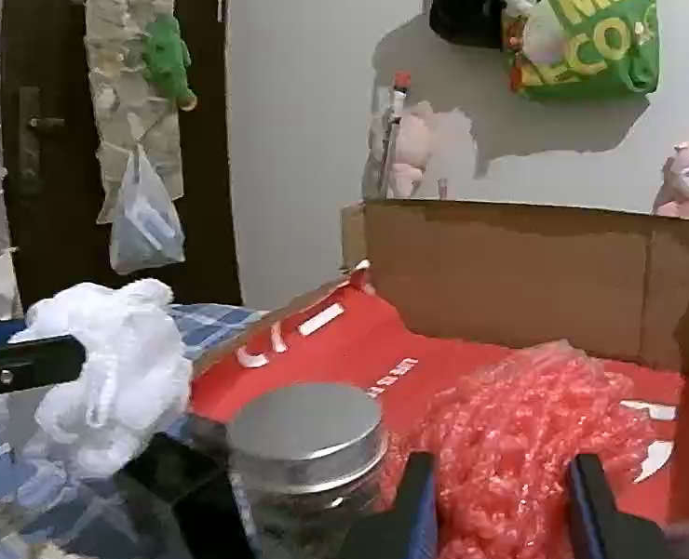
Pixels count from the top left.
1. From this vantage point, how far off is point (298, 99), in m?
1.650 m
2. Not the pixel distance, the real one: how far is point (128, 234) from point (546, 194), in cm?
106.7 cm
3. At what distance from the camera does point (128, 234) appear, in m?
1.425 m
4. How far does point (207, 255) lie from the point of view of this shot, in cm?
181.5 cm
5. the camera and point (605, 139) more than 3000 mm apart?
no
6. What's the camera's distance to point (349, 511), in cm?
18.2 cm
